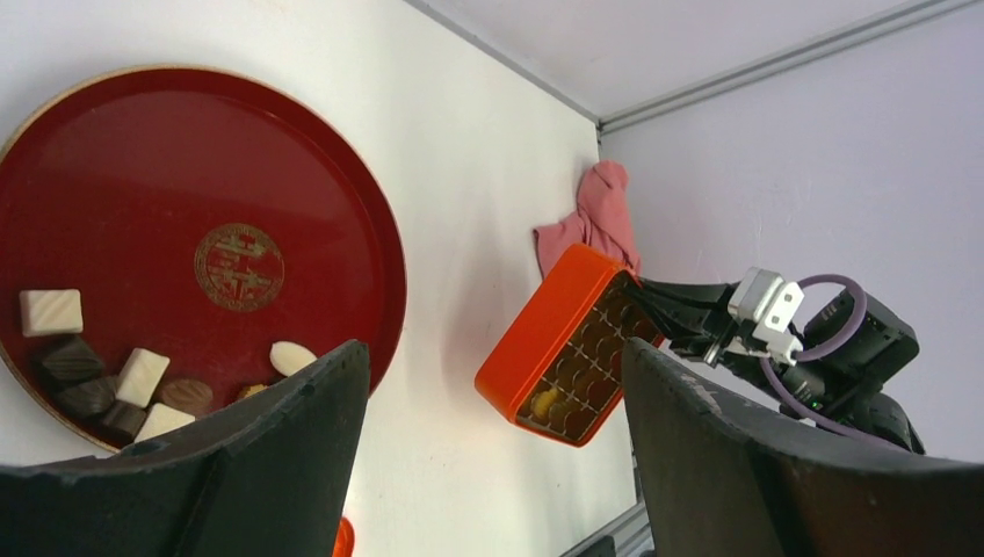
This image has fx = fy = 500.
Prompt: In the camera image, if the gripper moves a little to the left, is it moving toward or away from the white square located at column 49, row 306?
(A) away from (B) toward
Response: B

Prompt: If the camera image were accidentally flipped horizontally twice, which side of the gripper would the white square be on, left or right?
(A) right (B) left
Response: B

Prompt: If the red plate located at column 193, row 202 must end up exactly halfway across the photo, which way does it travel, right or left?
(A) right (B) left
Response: A

